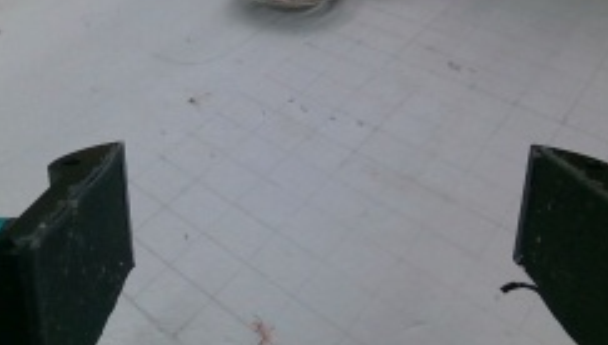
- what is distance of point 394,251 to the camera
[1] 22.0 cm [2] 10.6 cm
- 1
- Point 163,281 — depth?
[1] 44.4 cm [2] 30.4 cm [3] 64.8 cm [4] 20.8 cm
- 4
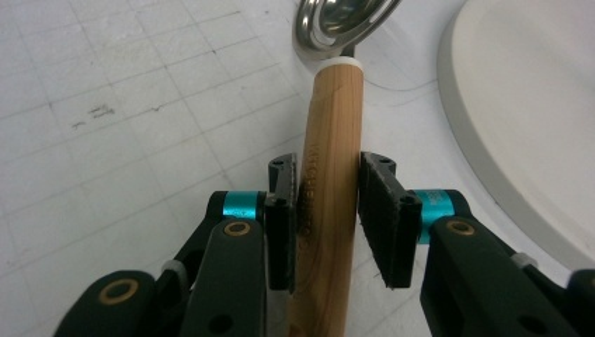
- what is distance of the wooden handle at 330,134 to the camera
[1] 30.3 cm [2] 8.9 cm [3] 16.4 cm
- 2
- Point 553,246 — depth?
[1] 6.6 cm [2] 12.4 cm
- 2
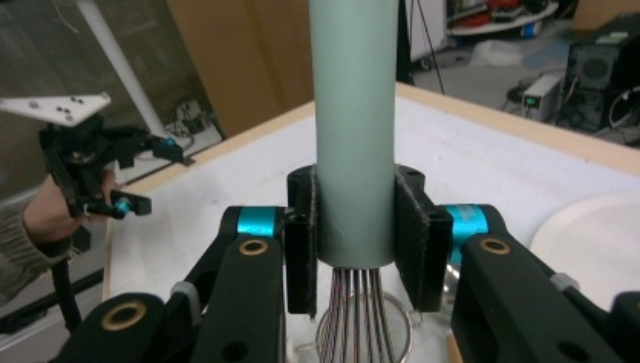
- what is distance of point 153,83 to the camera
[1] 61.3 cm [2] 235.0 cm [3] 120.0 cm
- 2
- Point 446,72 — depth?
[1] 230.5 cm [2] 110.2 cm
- 1
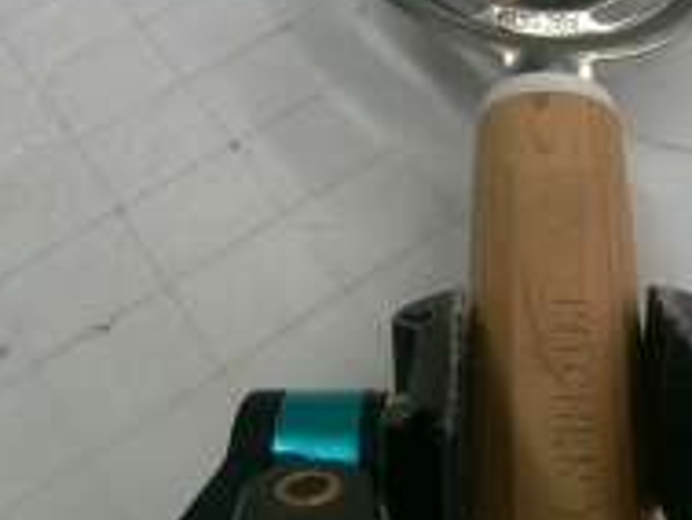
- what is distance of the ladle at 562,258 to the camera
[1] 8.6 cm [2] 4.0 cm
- 1
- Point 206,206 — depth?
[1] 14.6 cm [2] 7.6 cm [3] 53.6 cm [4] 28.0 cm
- 1
